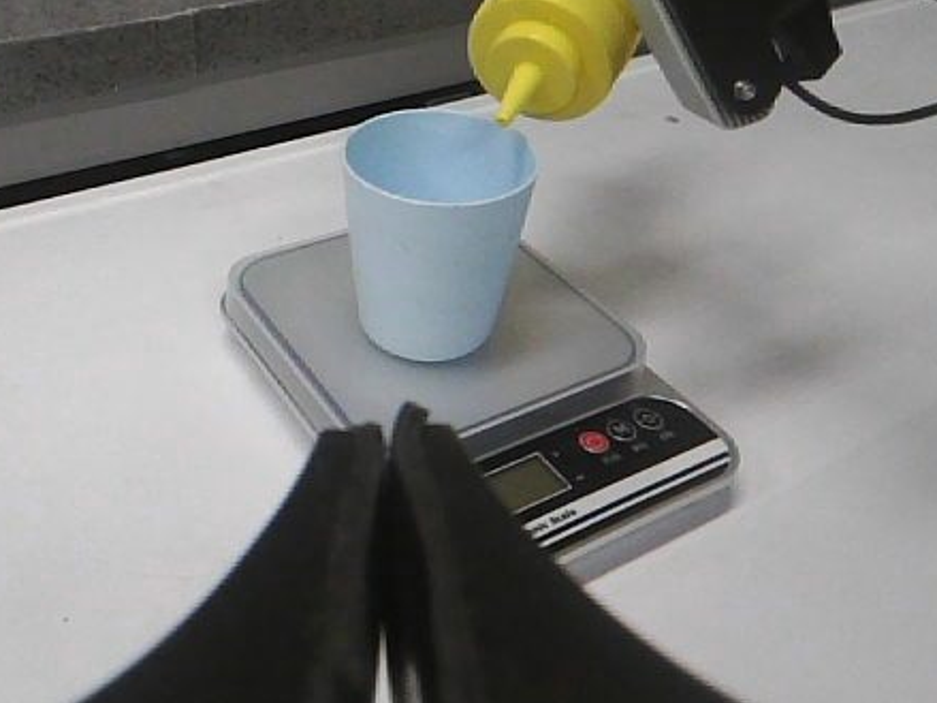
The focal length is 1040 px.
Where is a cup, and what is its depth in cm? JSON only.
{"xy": [440, 233], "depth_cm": 37.6}
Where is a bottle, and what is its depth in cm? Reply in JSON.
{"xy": [558, 3], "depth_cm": 37.9}
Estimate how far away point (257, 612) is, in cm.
7.8
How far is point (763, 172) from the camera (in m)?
0.656
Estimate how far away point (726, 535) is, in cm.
40.5
